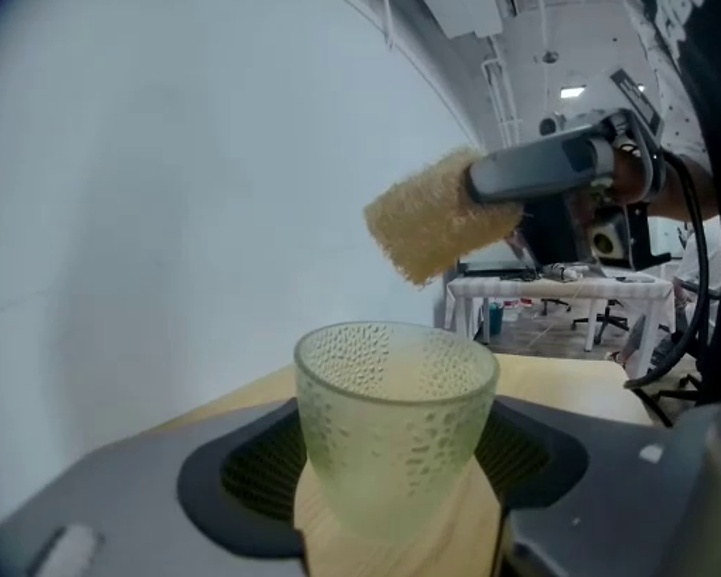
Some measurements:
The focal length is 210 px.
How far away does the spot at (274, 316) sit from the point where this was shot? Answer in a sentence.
In camera coordinates, the spot at (274, 316) has a depth of 46.7 cm.

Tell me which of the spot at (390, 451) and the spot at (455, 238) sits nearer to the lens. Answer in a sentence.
Of the spot at (390, 451) and the spot at (455, 238), the shallower in depth is the spot at (390, 451).

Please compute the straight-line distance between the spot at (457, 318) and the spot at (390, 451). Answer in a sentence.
As the crow flies, the spot at (457, 318) to the spot at (390, 451) is 102.0 cm.

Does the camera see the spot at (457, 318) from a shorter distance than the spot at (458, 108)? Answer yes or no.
Yes.

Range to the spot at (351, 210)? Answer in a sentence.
The camera's distance to the spot at (351, 210) comes out to 63.5 cm.

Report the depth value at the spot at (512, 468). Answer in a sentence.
The camera sees the spot at (512, 468) at a depth of 6.9 cm.

